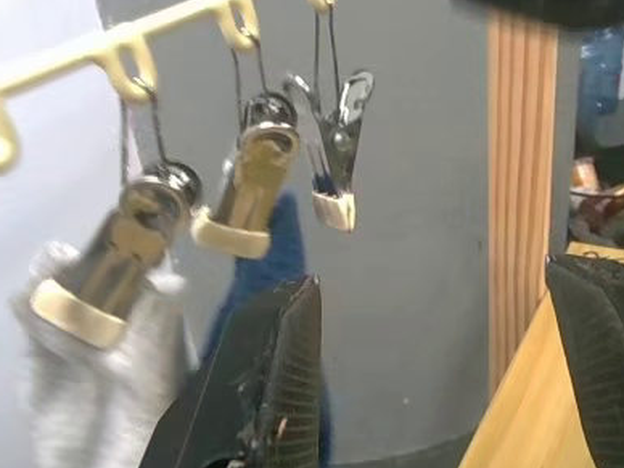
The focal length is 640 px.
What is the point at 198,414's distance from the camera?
0.071 m

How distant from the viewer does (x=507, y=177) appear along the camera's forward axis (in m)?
0.440

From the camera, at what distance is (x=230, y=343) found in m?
0.079

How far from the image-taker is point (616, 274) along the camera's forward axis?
0.084 metres

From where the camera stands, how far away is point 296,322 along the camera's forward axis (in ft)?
0.282

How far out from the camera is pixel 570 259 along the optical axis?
9.8 cm

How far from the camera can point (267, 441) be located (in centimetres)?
6.7

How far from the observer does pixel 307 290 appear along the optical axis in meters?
0.097

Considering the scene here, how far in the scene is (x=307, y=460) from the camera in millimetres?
82
